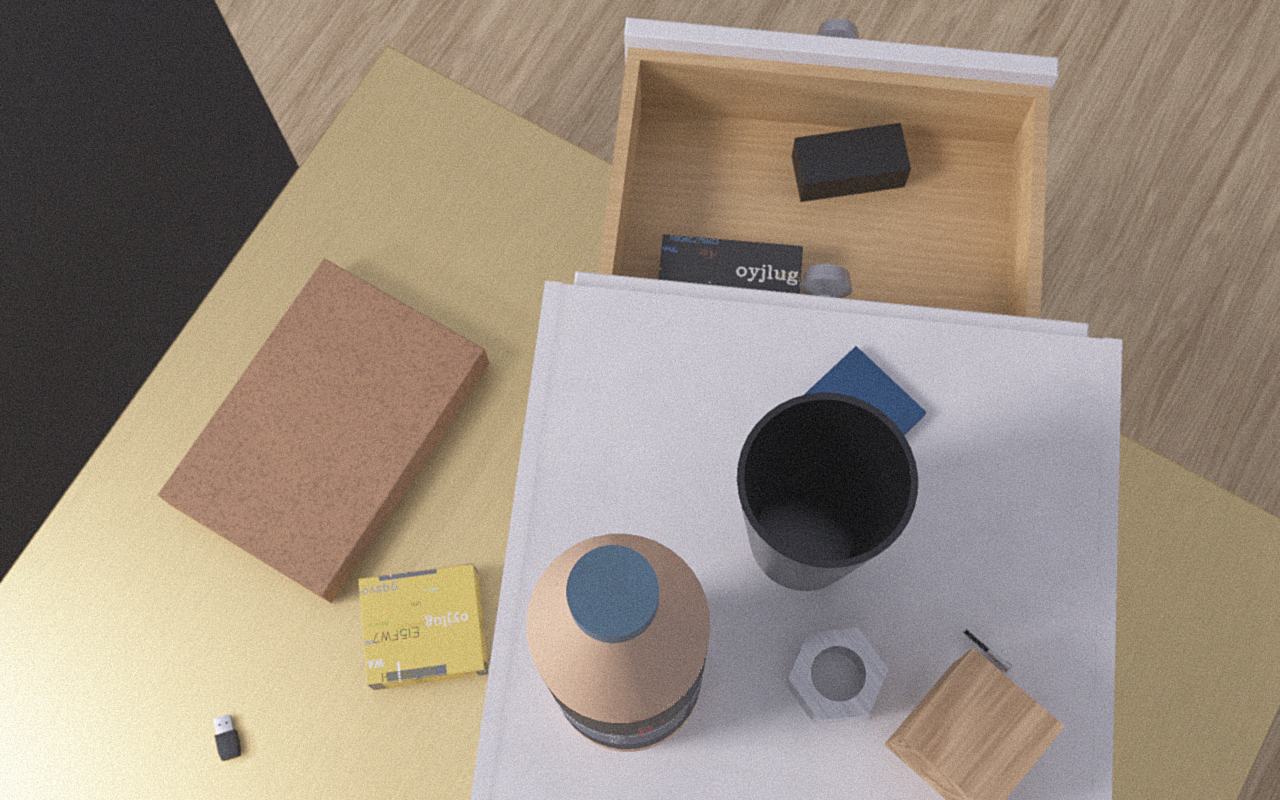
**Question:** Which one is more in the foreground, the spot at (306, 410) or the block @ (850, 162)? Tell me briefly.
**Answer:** The block @ (850, 162) is the nearer one.

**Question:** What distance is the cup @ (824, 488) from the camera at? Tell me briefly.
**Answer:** Around 711 millimetres.

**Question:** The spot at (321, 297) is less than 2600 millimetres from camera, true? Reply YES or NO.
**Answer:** YES

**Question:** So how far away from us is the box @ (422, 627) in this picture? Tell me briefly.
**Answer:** The camera is 1123 millimetres from the box @ (422, 627).

